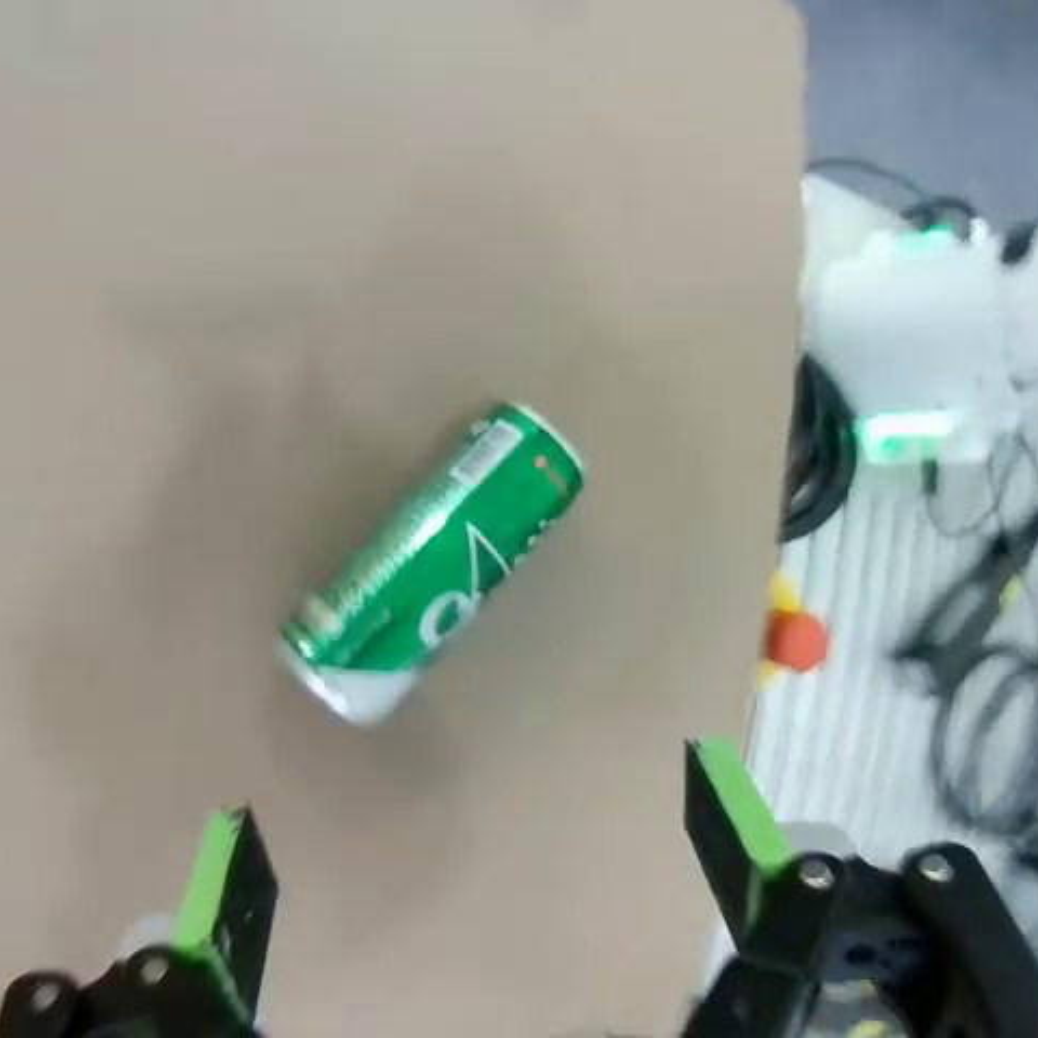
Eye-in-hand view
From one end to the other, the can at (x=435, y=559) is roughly 0.135 meters.
